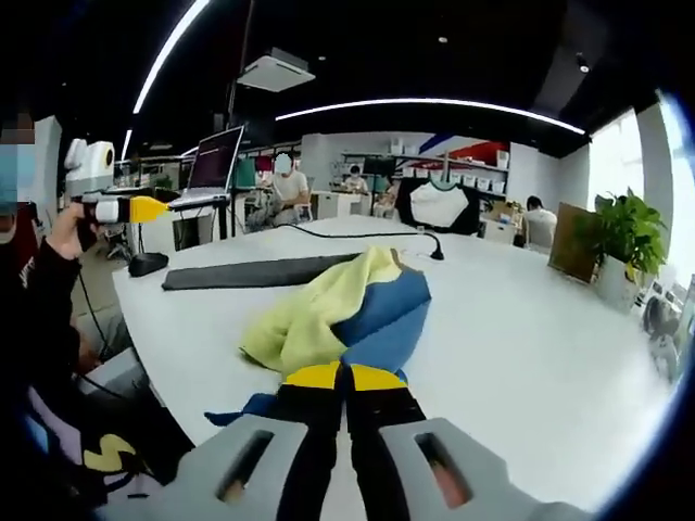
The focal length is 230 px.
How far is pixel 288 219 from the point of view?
2.51m

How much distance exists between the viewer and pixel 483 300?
353mm

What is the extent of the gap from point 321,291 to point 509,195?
5116 millimetres

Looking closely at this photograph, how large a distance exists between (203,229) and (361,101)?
3465 millimetres

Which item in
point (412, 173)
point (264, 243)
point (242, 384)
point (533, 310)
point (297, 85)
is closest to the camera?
point (242, 384)

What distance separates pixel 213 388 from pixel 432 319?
0.28 m

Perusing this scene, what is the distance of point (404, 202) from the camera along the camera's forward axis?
1199 mm

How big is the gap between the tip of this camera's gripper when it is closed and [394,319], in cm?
14.8

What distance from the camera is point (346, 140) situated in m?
5.64

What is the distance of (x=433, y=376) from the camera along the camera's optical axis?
0.19 meters

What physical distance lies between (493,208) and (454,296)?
9.810 feet

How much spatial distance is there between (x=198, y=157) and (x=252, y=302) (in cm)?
86.2

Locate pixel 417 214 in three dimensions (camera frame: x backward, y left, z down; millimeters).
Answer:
(-1161, -383, -240)

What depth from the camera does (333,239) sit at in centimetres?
68.1

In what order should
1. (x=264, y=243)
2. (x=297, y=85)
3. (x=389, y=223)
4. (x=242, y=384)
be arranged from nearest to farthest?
1. (x=242, y=384)
2. (x=264, y=243)
3. (x=389, y=223)
4. (x=297, y=85)

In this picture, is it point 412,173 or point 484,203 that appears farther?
point 412,173

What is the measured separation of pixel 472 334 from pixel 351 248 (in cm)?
40.0

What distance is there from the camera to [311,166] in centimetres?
630.4

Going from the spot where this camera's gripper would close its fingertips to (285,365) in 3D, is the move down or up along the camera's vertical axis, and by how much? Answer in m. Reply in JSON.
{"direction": "down", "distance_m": 0.027}

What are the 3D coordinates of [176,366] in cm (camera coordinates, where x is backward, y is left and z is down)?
(-16.0, 16.4, 10.4)

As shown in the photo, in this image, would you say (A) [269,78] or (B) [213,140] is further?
(A) [269,78]

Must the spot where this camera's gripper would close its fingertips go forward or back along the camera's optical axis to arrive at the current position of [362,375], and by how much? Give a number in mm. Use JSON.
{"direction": "back", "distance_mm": 34}

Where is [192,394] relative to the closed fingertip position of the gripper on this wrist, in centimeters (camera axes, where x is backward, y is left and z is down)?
(-0.9, 14.1, 5.9)

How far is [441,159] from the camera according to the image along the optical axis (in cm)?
455.9

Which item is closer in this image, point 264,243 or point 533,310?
point 533,310

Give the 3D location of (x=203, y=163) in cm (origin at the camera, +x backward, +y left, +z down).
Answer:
(-74.5, 57.9, -39.3)

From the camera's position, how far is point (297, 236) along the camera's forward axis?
0.69 m
